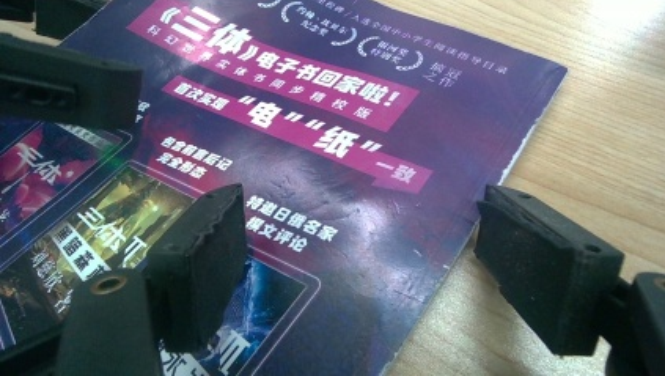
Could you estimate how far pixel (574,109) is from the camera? Roughly 127 mm
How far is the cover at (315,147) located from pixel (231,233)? Roughly 52 mm
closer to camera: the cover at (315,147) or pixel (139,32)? The cover at (315,147)
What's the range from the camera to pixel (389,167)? Roughly 112 mm
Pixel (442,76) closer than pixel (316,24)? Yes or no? Yes
